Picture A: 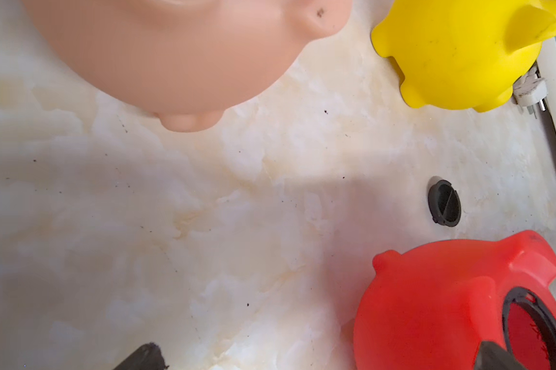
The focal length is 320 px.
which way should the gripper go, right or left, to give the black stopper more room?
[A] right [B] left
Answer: [B]
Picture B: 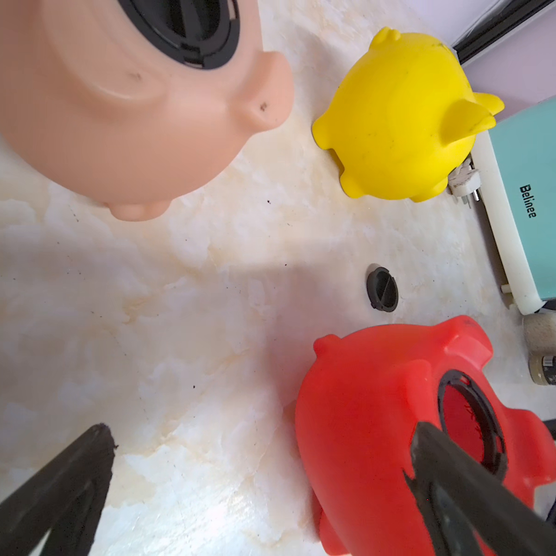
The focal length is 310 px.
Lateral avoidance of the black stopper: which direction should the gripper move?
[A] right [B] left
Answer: [B]
